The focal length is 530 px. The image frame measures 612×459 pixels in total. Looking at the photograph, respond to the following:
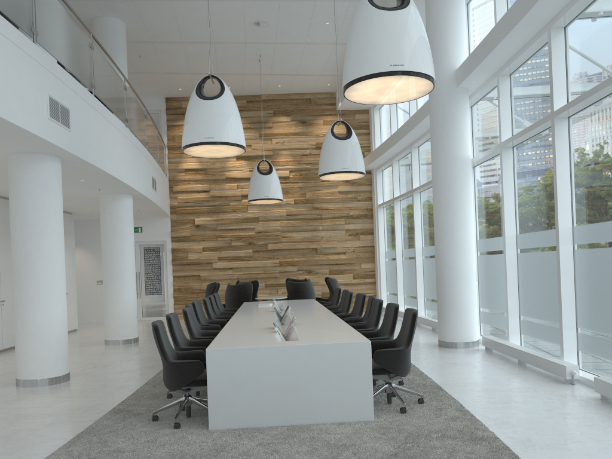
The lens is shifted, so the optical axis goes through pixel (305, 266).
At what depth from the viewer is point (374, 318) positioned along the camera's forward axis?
6964 millimetres

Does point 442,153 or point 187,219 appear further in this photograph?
point 187,219

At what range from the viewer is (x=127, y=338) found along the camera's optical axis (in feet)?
35.6

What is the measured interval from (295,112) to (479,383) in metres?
11.8

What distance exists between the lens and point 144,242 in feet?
52.7

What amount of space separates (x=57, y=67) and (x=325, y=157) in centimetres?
456

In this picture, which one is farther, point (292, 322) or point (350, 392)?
point (292, 322)

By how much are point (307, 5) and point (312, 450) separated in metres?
9.35

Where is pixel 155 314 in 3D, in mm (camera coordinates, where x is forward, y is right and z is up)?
(16098, -4565, -1471)

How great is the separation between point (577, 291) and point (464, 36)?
482 centimetres

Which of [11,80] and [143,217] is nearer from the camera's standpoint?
[11,80]

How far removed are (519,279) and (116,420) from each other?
19.4 ft

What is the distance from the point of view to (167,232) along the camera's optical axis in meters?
16.0

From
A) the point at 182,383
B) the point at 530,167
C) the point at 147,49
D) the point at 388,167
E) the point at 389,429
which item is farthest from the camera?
the point at 388,167

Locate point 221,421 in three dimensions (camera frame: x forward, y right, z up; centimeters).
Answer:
(476, -76, -140)

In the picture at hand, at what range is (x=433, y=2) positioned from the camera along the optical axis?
28.9 feet

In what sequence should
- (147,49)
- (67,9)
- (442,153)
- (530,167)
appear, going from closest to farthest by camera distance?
1. (530,167)
2. (442,153)
3. (67,9)
4. (147,49)

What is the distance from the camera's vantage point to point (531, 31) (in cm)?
667

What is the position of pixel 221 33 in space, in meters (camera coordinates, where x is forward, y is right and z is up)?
(11.80, -1.88, 5.18)

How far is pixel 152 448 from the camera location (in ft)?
14.2

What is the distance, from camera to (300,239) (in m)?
16.1

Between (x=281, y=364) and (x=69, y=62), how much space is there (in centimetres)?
540

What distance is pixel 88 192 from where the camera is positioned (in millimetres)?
10636
